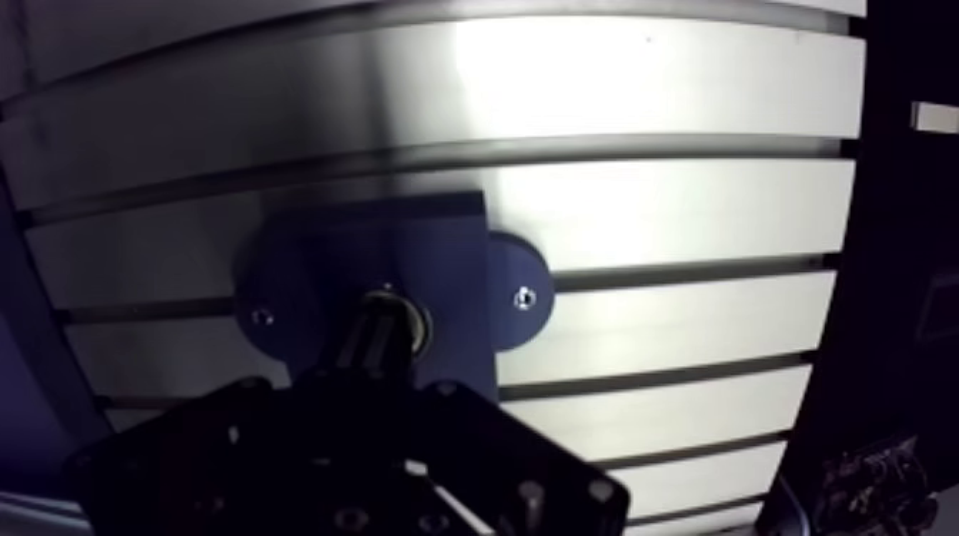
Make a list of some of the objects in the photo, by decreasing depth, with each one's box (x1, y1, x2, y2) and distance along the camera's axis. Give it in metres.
1. white rectangular block: [502, 365, 811, 460], 0.233 m
2. white rectangular block: [497, 272, 835, 385], 0.211 m
3. metal bolt: [514, 287, 537, 311], 0.195 m
4. metal bolt: [251, 308, 275, 326], 0.194 m
5. blue mounting block: [235, 192, 554, 401], 0.173 m
6. metal bolt: [588, 479, 614, 503], 0.094 m

